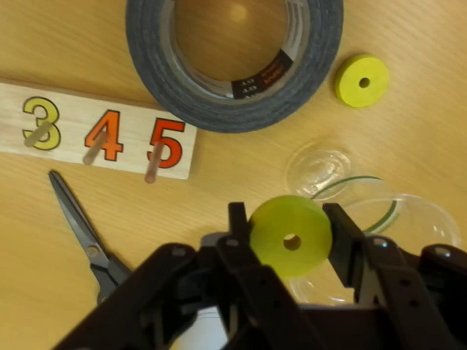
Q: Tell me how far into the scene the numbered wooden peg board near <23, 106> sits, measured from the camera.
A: 25.5 centimeters
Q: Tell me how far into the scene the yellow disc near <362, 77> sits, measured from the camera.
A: 24.7 centimeters
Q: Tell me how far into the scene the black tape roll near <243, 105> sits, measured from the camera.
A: 21.6 centimeters
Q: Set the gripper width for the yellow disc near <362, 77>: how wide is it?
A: 3.7 centimeters
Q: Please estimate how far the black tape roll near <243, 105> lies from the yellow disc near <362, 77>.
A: 9.4 centimeters
